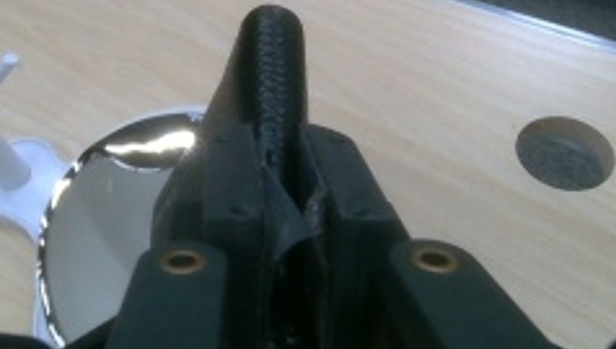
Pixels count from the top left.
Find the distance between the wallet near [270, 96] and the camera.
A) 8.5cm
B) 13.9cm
B
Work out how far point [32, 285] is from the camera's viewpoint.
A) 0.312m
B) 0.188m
A
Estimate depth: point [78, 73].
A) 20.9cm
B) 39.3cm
B
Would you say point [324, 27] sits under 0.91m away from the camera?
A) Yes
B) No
A
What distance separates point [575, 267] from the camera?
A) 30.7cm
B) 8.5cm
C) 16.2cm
A
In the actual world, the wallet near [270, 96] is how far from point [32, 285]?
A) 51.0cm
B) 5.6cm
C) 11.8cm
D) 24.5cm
D
